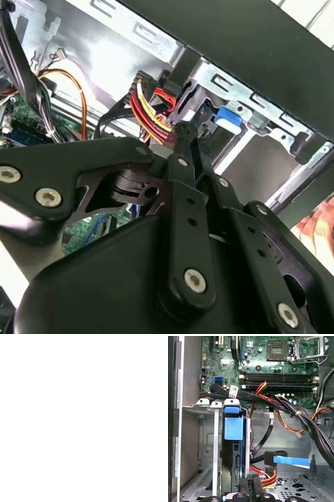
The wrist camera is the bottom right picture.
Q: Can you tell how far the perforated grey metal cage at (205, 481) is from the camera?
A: Depth: 9.5 in.
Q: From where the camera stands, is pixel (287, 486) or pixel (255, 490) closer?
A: Pixel (255, 490).
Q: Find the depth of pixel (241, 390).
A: Looks like 9.9 in.
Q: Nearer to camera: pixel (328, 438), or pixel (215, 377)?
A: pixel (328, 438)
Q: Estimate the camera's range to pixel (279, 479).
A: Pixel (279, 479) sits about 12.5 in away.
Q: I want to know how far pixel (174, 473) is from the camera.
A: Estimated at 6.4 in.
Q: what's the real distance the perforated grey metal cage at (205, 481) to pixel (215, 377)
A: Estimated: 7.9 in.
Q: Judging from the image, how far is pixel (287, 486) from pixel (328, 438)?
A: Straight line: 4.4 in.
